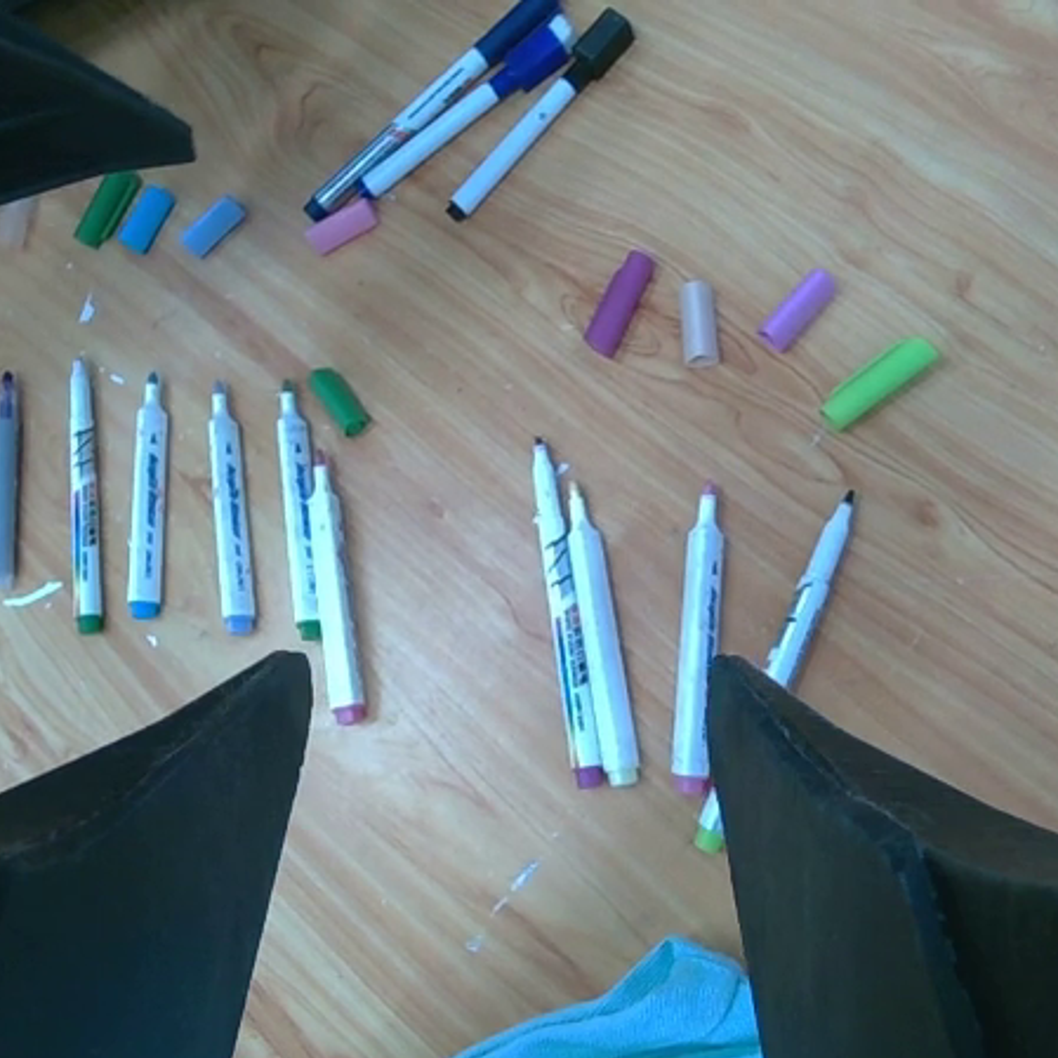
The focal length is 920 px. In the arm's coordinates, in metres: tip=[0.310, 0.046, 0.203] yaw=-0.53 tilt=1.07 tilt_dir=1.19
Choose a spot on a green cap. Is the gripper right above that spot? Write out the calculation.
Green cap: pixel (910, 354)
Going straight down, the gripper lands at: (662, 707)
Error right in the image ≈ 0.091 m
Error up in the image ≈ 0.120 m
Image right, in the arm's axes = (cos(yaw), sin(yaw)) = (cos(-0.53), sin(-0.53)) = (0.863, -0.506)
Image up, in the arm's axes = (-sin(yaw), cos(yaw)) = (0.506, 0.863)
Move = error right × image right + error up × image up = 0.091 × (0.863, -0.506) + 0.120 × (0.506, 0.863) = (0.139, 0.058) m
Goal = tip + move = (0.310, 0.046) + (0.139, 0.058) = (0.449, 0.104) m
Distance to move = √(0.139² + 0.058²) = 0.151 m
Lined up (within 0.02 m)? 0.151 ≥ 0.02, so no
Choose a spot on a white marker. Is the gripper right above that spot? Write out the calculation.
White marker: pixel (585, 543)
Going straight down, the gripper lands at: (662, 707)
Error right in the image ≈ -0.026 m
Error up in the image ≈ 0.060 m
Image right, in the arm's axes = (cos(yaw), sin(yaw)) = (cos(-0.53), sin(-0.53)) = (0.863, -0.506)
Image up, in the arm's axes = (-sin(yaw), cos(yaw)) = (0.506, 0.863)
Move = error right × image right + error up × image up = -0.026 × (0.863, -0.506) + 0.060 × (0.506, 0.863) = (0.008, 0.065) m
Goal = tip + move = (0.310, 0.046) + (0.008, 0.065) = (0.318, 0.111) m
Distance to move = √(0.008² + 0.065²) = 0.065 m
Lined up (within 0.02 m)? 0.065 ≥ 0.02, so no
